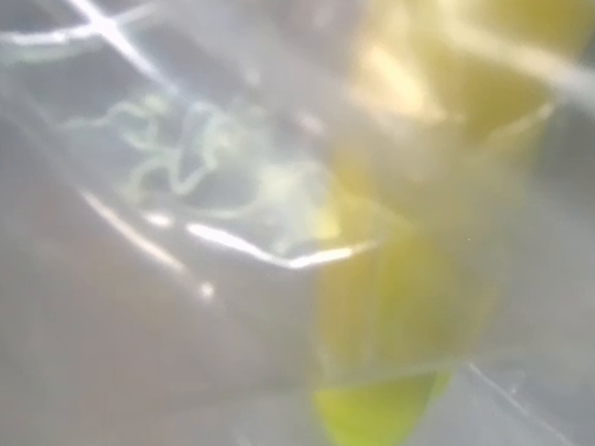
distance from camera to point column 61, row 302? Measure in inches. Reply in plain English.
Point column 61, row 302 has a depth from the camera of 15.2in.
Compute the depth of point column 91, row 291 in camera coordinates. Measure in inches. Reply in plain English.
Point column 91, row 291 sits 14.2in from the camera.
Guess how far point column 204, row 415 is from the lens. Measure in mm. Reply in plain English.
Point column 204, row 415 is at a depth of 302mm.
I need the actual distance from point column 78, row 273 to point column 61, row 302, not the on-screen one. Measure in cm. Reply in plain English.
The 3D distance between point column 78, row 273 and point column 61, row 302 comes to 2.8cm.
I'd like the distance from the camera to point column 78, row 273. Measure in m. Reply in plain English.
Seen from the camera, point column 78, row 273 lies at a depth of 0.370m.
